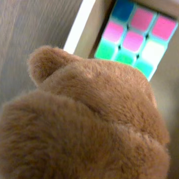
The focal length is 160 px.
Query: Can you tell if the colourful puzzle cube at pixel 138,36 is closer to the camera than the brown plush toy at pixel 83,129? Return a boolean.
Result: False
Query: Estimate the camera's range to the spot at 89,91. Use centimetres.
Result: 6.9 centimetres.
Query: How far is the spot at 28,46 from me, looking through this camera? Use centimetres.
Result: 24.6 centimetres.
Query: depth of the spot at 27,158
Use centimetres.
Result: 5.6 centimetres.
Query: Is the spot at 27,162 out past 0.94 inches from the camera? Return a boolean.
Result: True
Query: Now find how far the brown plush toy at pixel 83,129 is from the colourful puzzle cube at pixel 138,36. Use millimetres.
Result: 151 millimetres.
